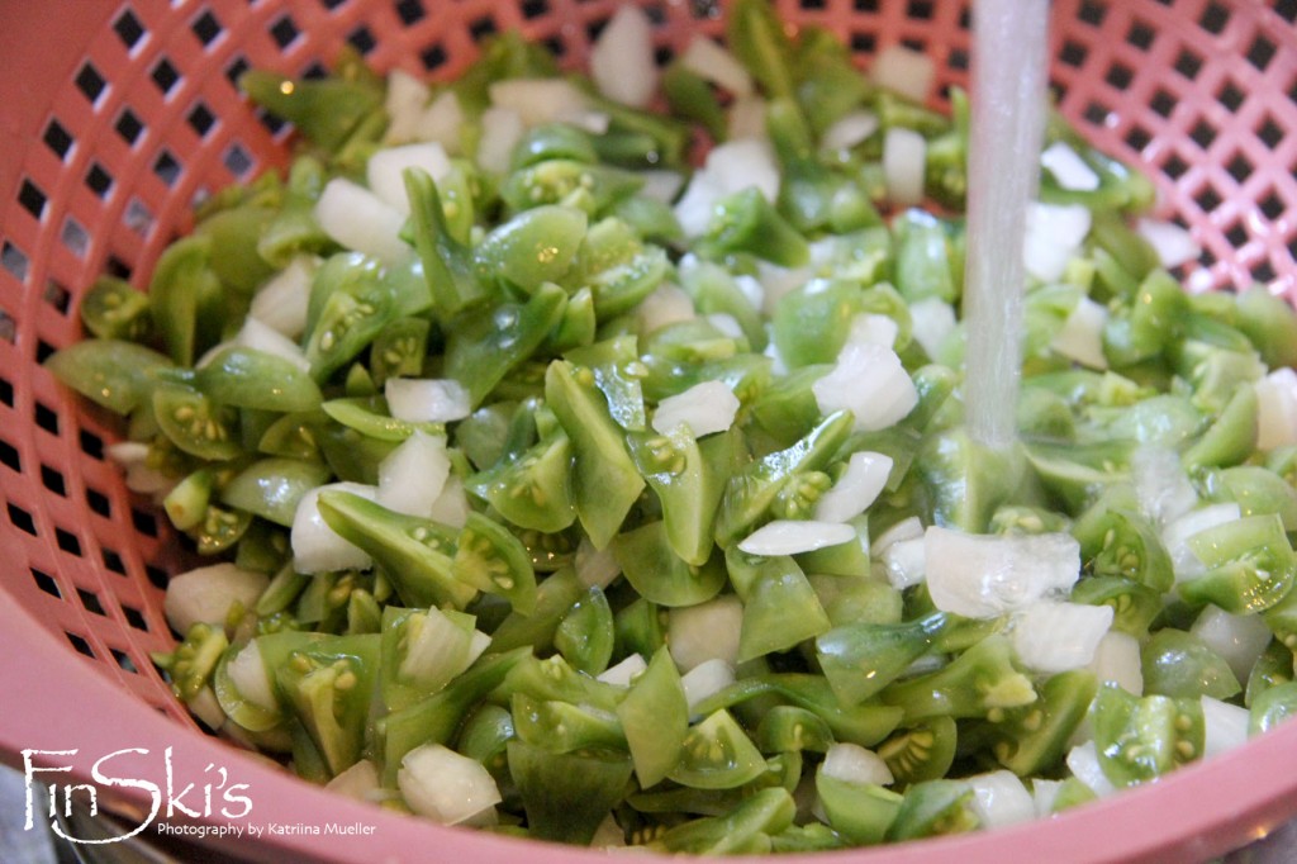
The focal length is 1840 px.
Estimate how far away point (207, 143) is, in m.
0.38
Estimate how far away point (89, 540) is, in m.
0.32
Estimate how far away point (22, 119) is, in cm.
32.5
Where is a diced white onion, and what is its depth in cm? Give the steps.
Position in the image: (997, 570)
Edge pixels: (927, 573), (1079, 565)
Size in the image = sqrt((1079 - 927)^2 + (573 - 565)^2) = 152 px
True size: about 2.5 cm
Depth = focal length * true size / size in the image = 1840 * 2.5 / 152 = 30.3 cm
